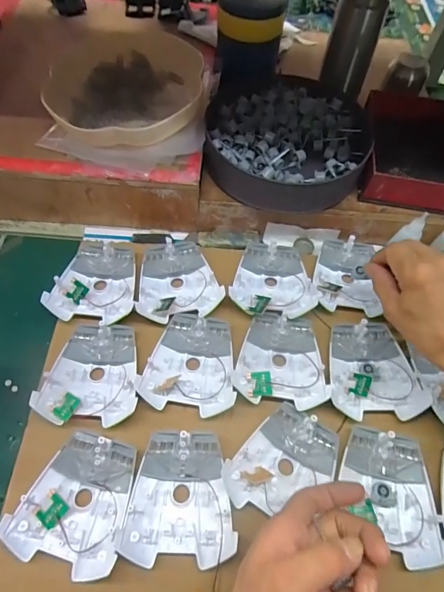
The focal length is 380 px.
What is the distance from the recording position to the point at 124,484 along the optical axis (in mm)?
356

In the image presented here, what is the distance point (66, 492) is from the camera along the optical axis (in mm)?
353

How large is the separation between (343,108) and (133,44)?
30.3 centimetres

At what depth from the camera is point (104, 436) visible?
1.228 feet

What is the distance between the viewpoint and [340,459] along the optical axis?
374 millimetres

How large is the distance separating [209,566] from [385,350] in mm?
283

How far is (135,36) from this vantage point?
53.3cm

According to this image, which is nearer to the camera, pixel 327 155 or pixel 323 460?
pixel 323 460

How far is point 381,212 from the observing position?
0.486m

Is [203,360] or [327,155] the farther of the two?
[327,155]

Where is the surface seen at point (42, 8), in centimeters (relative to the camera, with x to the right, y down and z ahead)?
(-29.6, -47.4, 62.6)

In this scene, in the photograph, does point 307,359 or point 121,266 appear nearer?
point 307,359

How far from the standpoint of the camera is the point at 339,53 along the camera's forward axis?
1.709 feet

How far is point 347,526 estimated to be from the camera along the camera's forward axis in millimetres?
281

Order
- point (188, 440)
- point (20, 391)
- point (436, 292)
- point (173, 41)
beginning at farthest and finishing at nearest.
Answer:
point (173, 41), point (20, 391), point (188, 440), point (436, 292)

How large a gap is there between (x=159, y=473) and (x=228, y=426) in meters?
0.081

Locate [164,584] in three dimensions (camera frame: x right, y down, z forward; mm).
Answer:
(-50, 249, 329)

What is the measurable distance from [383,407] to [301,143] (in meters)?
0.350

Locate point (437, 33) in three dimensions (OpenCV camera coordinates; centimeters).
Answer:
(38.0, -46.2, 67.1)

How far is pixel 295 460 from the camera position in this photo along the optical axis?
1.245ft

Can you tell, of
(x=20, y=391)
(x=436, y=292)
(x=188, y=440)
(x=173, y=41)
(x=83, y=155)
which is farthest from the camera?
(x=173, y=41)

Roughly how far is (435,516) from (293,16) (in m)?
0.818

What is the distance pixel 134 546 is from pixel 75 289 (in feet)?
0.893
